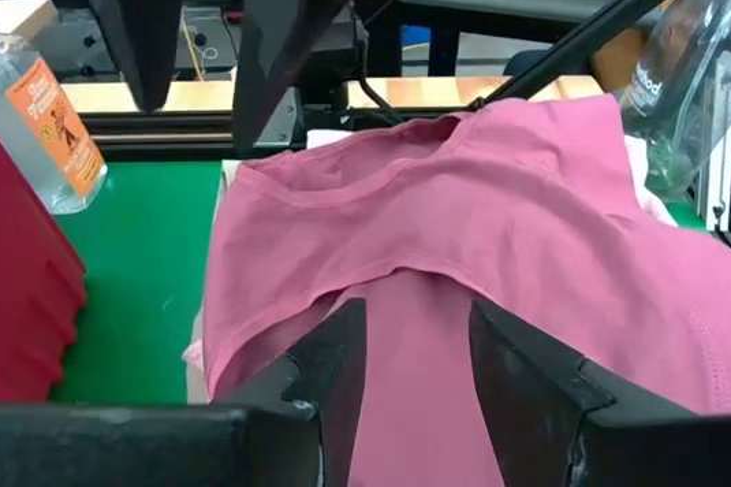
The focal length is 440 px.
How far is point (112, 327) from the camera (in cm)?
34.7
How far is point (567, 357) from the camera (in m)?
0.074
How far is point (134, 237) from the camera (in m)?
0.413
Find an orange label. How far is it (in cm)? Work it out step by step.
Position in the image: (43, 118)
Edges: (23, 77), (96, 176)
Span in the image = √((96 − 23)² + (176 − 77)²) = 123 px
True span ≈ 11.0 cm
Depth = focal length × true span ÷ span in the image = 440 × 11.0 ÷ 123 = 39.3 cm
